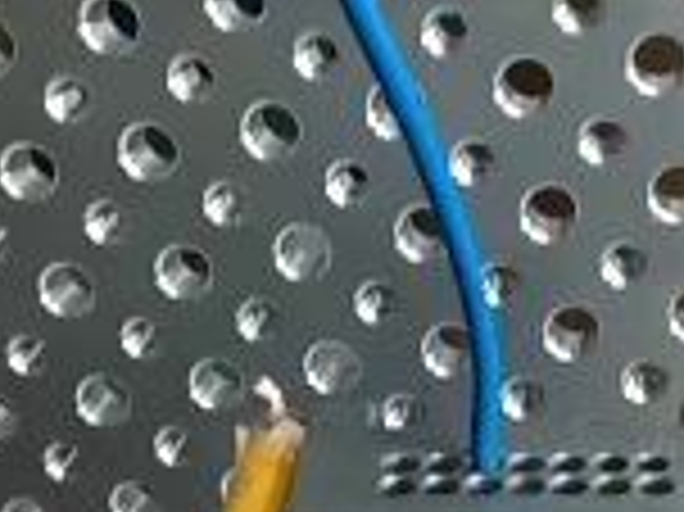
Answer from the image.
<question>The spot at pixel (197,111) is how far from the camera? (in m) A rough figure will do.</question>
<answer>About 0.21 meters.</answer>
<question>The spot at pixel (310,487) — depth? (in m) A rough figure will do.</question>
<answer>About 0.12 meters.</answer>
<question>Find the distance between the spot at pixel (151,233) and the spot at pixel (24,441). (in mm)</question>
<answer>About 46 millimeters.</answer>
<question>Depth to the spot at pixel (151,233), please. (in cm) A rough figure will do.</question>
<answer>About 22 centimeters.</answer>
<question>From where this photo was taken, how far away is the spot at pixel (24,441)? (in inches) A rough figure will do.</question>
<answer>About 9 inches.</answer>
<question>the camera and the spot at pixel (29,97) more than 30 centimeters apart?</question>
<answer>Nope.</answer>
